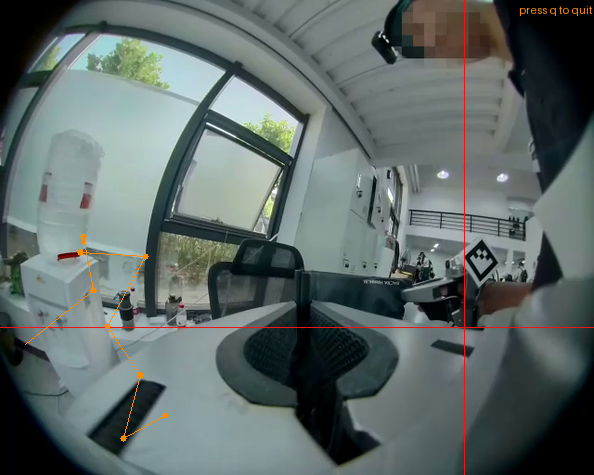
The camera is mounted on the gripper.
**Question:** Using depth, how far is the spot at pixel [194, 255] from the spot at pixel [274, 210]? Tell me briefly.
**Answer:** Approximately 813 millimetres.

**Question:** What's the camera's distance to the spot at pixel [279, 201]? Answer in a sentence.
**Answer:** It's roughly 1274 millimetres from the lens.

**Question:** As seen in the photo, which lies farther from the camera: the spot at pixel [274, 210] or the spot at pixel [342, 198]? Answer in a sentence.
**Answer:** The farther one is the spot at pixel [274, 210].

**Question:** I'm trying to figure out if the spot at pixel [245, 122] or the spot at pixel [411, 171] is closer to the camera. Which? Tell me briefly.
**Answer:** Going with the spot at pixel [245, 122].

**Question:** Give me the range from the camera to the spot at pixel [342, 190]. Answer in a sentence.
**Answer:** It's roughly 869 millimetres from the lens.

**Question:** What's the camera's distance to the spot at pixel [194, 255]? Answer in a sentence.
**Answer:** It's about 1024 millimetres away.

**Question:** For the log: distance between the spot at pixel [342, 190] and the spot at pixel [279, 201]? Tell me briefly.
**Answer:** 612 millimetres

